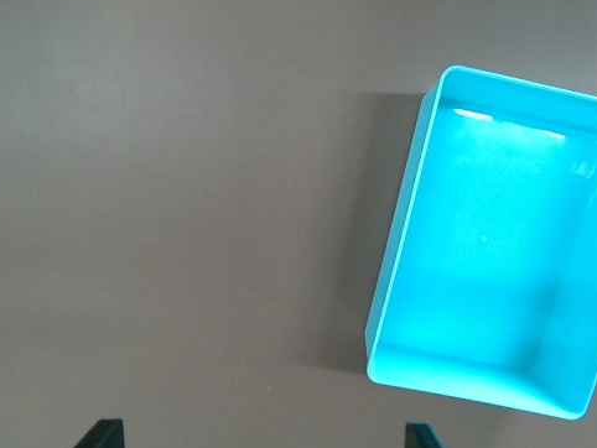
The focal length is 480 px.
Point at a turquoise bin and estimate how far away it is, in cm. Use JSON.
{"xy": [535, 182], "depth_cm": 55.9}
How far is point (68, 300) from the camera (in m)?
0.583
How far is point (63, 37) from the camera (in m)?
0.524
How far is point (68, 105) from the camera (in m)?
0.539
